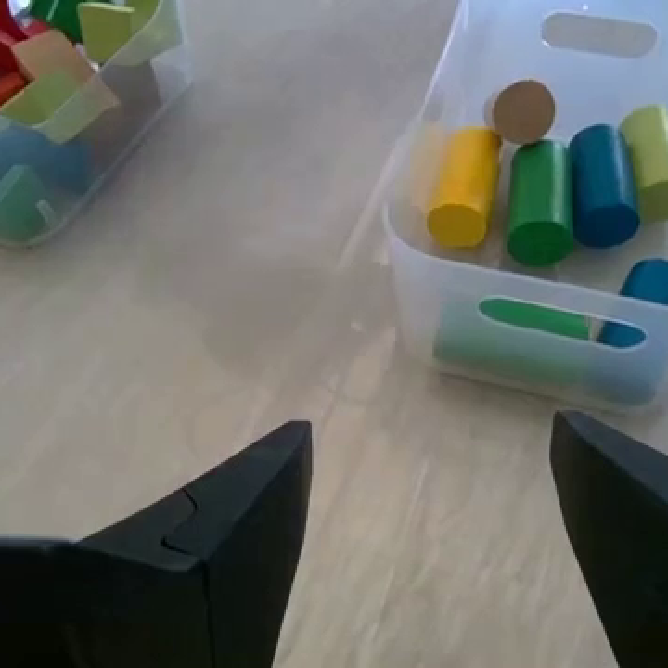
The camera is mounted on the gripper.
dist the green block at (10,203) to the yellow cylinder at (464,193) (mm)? 225
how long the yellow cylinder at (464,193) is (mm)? 65
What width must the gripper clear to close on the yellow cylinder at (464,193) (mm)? 28
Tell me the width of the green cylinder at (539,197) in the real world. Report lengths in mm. 28
